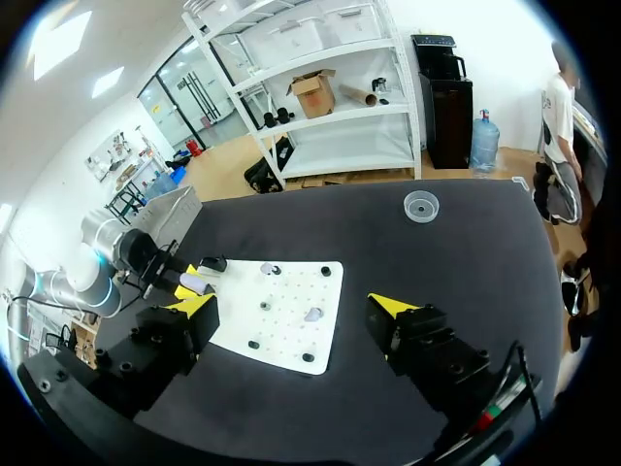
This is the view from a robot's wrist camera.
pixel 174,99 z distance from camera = 115 inches
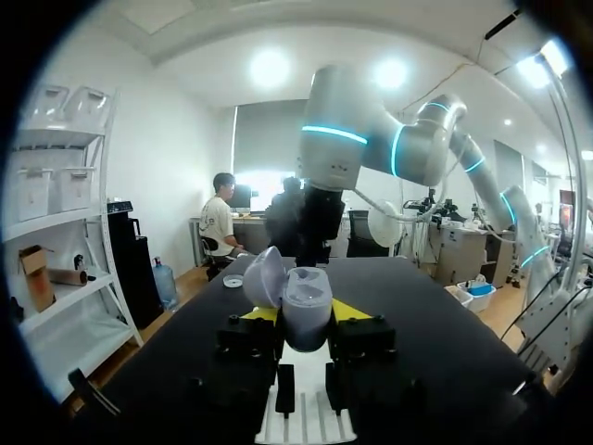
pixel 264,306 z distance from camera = 4 inches
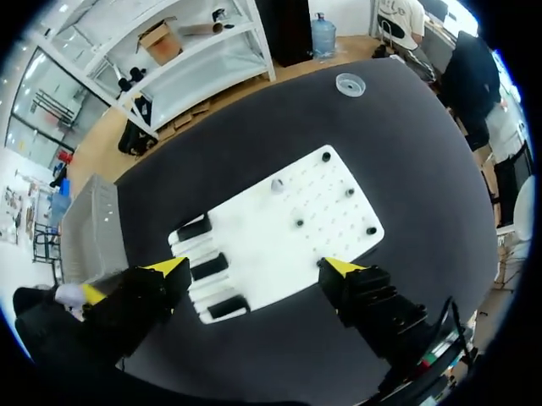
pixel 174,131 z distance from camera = 52 inches
